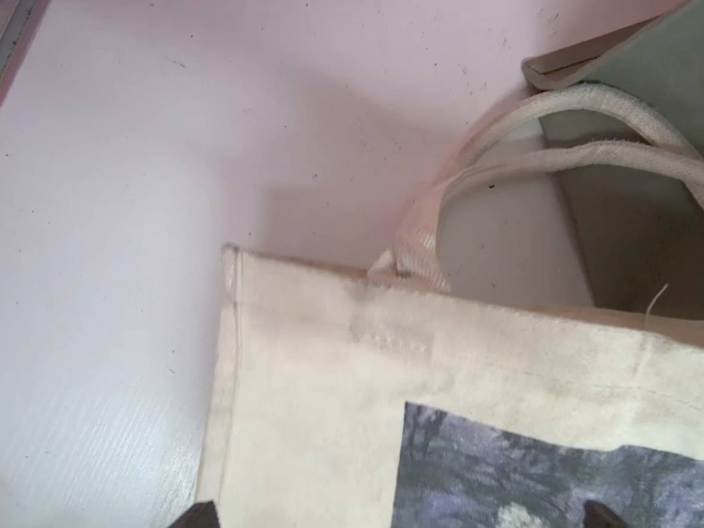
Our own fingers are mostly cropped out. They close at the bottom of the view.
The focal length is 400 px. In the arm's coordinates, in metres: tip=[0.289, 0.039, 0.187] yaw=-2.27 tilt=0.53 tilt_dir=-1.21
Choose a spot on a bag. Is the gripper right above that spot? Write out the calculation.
Bag: pixel (422, 423)
Going straight down, the gripper lands at: (345, 427)
Gap right in the image: about 0.031 m
Gap up in the image: about 0.002 m
Image right, in the arm's axes = (cos(yaw), sin(yaw)) = (cos(-2.27), sin(-2.27)) = (-0.644, -0.765)
Image up, in the arm's axes = (-sin(yaw), cos(yaw)) = (0.765, -0.644)
Move = gap right * image right + gap up * image up = 0.031 * (-0.644, -0.765) + 0.002 * (0.765, -0.644) = (-0.018, -0.025) m
Goal = tip + move = (0.289, 0.039) + (-0.018, -0.025) = (0.271, 0.014) m
Distance to move = sqrt((-0.018)^2 + (-0.025)^2) = 0.031 m
Lined up (within 0.02 m)? 0.031 >= 0.02, so no
